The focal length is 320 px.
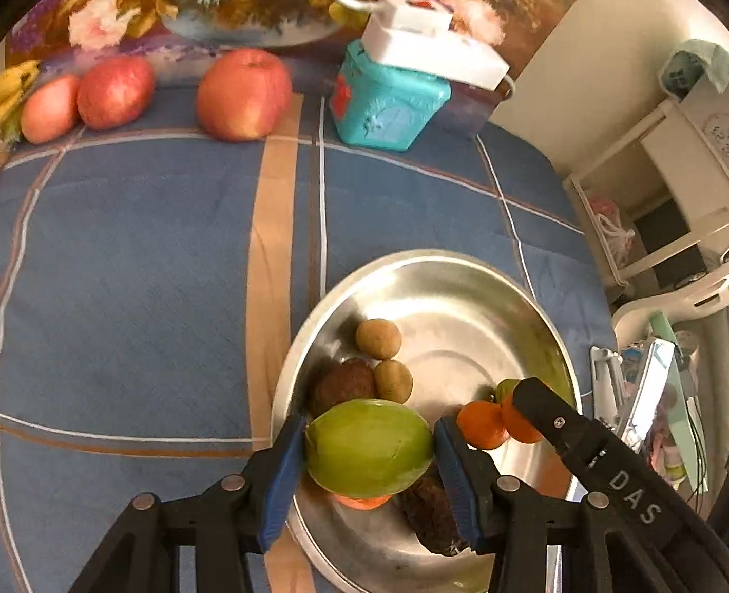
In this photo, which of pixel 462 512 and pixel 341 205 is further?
pixel 341 205

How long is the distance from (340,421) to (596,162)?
577mm

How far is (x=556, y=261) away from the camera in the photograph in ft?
1.016

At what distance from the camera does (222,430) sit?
0.141m

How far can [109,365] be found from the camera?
0.421 ft

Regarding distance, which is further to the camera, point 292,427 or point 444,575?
point 444,575

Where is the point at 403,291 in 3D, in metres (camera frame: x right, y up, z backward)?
(0.024, 0.003, -0.194)

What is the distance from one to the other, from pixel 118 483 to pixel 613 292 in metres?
0.614

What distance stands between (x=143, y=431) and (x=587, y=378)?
37.8 cm

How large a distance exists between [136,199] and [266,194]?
3.62 inches

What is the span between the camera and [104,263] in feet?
0.472

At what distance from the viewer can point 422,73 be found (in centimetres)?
20.0

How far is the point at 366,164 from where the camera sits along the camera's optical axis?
0.811 ft

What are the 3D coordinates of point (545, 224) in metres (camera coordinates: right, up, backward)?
(0.217, 0.093, -0.331)

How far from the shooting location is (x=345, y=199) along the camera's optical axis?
0.219 metres

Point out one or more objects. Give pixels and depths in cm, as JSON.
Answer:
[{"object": "large green fruit", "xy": [367, 448], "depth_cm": 9.8}, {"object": "teal box", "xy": [388, 106], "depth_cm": 21.6}, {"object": "steel bowl", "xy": [465, 296], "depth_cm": 21.6}]

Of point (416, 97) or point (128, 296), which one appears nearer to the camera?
point (128, 296)

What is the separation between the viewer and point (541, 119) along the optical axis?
1.229ft
